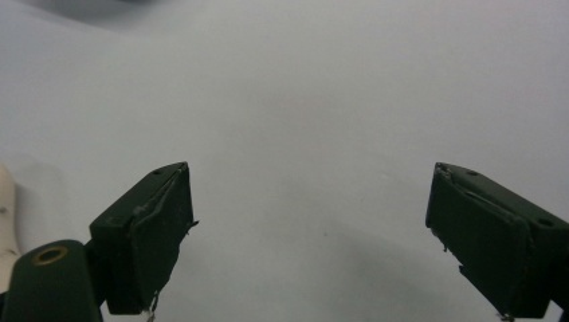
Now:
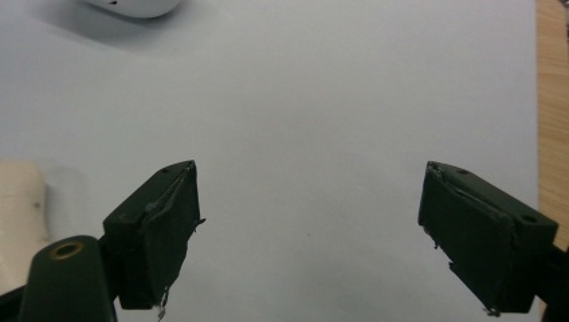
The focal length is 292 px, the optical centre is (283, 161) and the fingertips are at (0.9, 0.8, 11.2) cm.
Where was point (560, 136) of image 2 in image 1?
out of view
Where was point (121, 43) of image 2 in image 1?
[105, 22]
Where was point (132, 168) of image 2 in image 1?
[116, 163]
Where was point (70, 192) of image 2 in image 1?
[46, 193]
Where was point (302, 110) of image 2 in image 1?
[307, 94]
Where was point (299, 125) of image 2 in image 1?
[304, 111]
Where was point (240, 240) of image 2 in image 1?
[239, 243]
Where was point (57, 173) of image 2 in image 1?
[31, 171]
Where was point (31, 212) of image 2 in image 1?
out of view
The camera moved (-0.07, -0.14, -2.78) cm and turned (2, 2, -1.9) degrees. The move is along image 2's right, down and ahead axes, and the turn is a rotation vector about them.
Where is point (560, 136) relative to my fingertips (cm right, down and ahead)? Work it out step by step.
In image 1: out of view, so can't triangulate
Estimated depth ~ 20.4 cm
Right of the camera ~ 19.5 cm
Down from the camera ~ -1.8 cm
Offset = (right, down, depth) - fingertips = (19.5, -1.8, 20.4) - (0.9, 0.8, 11.2) = (18.6, -2.6, 9.2) cm
Between the fingers? no
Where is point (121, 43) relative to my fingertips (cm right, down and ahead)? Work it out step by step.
In image 1: (105, 22)
Lens distortion: small
Corrected for the turn = (105, 22) rotated by (-2, -2, 1.9) degrees = (98, 25)
Shift in x = 98 - 121 = -23 px
Pixels from centre = 98 - 283 = -185 px
Depth = (focal length * move right - pixels from centre * move ahead) / shift = (292 * (-0.07) - (-185) * (-2.78)) / (-23) = (-20.44 - 514.3) / (-23) = -534.74 / (-23) = 23.2 cm
Right of the camera ~ -13.0 cm
Down from the camera ~ -9.5 cm
Offset = (right, down, depth) - fingertips = (-13.0, -9.5, 23.2) - (0.9, 0.8, 11.2) = (-13.9, -10.3, 12.0) cm
Between the fingers? no
